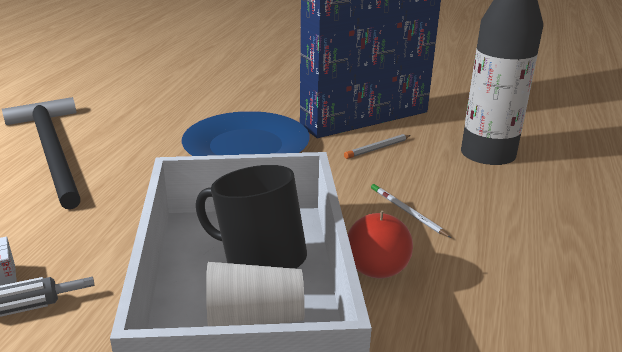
- farther of the screwdriver at (x=29, y=295) and the pencil at (x=409, y=210): The pencil.
- sensor-to-spot at (x=339, y=26) distance: 34.8 in.
- the spot at (x=22, y=107) depth: 38.4 in.
- less depth (the spot at (x=130, y=180) vs the spot at (x=317, y=329)): The spot at (x=317, y=329).
